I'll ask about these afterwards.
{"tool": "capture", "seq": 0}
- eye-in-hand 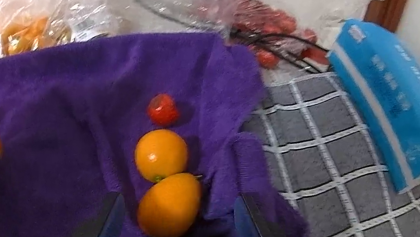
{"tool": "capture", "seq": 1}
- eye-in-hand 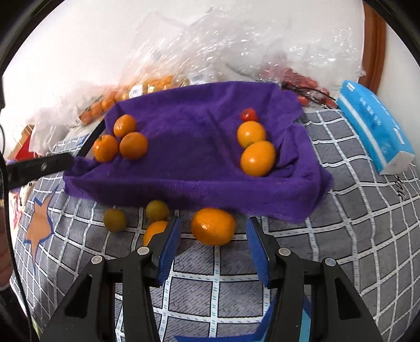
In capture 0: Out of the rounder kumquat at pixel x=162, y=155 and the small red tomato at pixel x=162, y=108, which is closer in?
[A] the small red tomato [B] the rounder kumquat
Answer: B
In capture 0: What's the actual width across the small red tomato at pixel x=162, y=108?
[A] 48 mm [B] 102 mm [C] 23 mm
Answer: C
